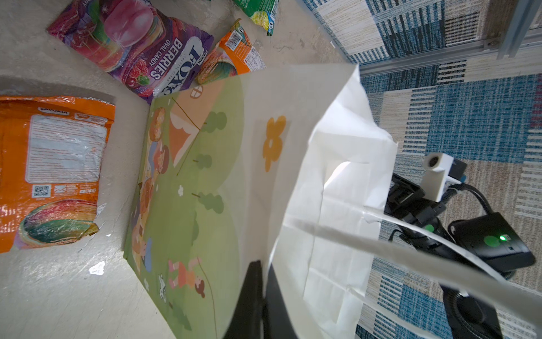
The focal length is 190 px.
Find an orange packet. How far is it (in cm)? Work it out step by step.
Pixel: (55, 130)
Opposite edges: (57, 96), (57, 244)
Size in the image = 244 - 96 = 148 px
Real size ~ 14.5 cm
Distance from the camera = focal length * real size / size in the image = 190 * 14.5 / 148 = 18.6 cm
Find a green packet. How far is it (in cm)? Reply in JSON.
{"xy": [260, 11], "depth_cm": 35.6}
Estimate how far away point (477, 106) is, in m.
0.544
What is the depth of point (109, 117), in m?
0.228
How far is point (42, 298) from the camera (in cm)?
21.8
